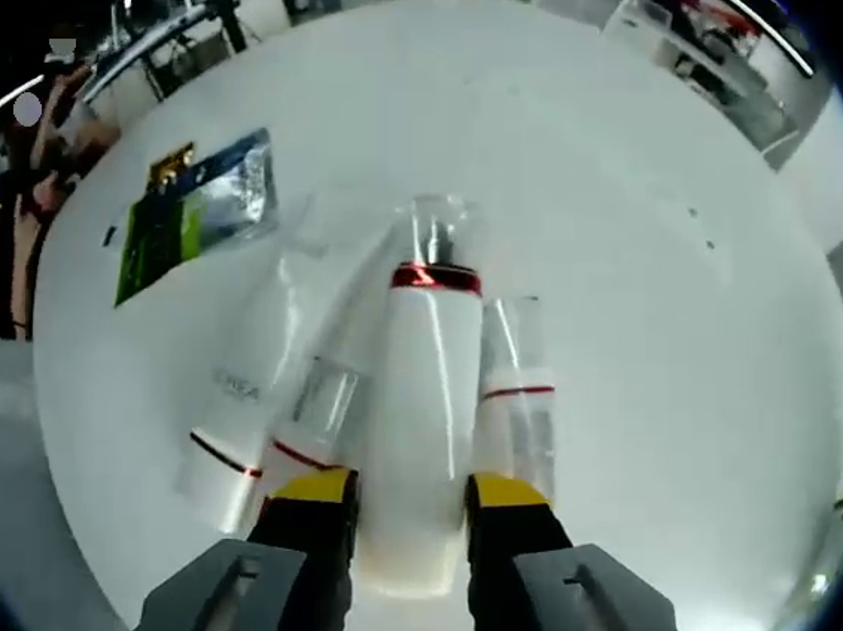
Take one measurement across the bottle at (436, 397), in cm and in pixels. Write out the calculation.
Actual span ≈ 3.4 cm
Endpoints: (373, 391), (475, 401)
Span in pixels = √((475 - 373)² + (401 - 391)²) = 102 px
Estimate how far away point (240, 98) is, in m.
0.258
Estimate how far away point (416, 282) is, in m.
0.113
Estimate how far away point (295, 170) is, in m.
0.199
